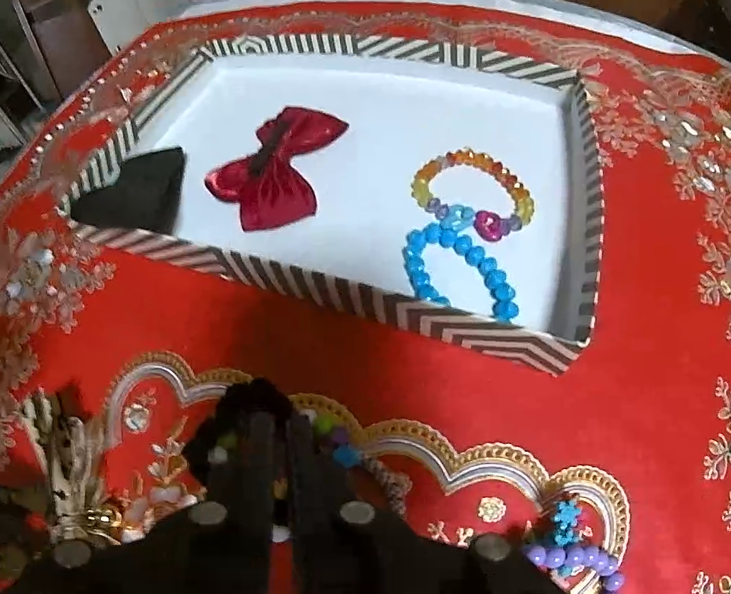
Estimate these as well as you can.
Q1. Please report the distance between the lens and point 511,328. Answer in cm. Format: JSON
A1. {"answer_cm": 17.3}

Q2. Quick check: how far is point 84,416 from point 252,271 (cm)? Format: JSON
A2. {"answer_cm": 12.9}

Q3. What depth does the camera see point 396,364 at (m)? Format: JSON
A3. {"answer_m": 0.207}

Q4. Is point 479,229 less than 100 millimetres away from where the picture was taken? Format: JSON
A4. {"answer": false}

